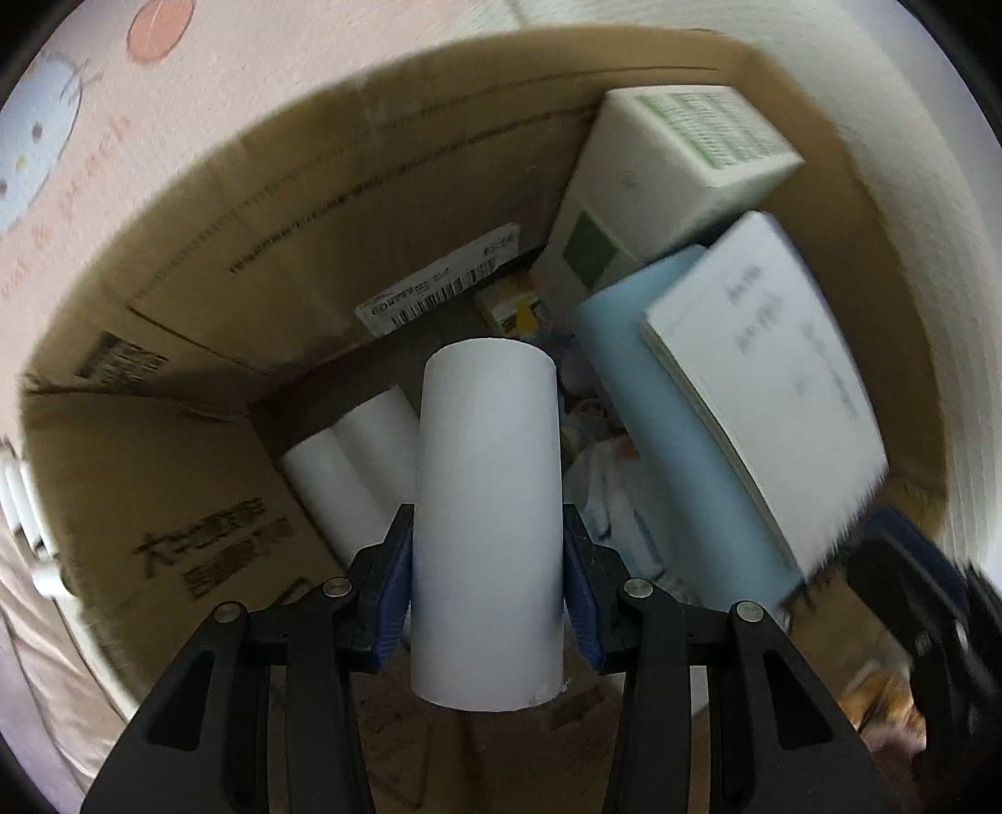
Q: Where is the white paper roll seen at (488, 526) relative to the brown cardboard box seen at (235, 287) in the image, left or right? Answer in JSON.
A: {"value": "right"}
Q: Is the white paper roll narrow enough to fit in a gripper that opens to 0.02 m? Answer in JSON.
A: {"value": false}
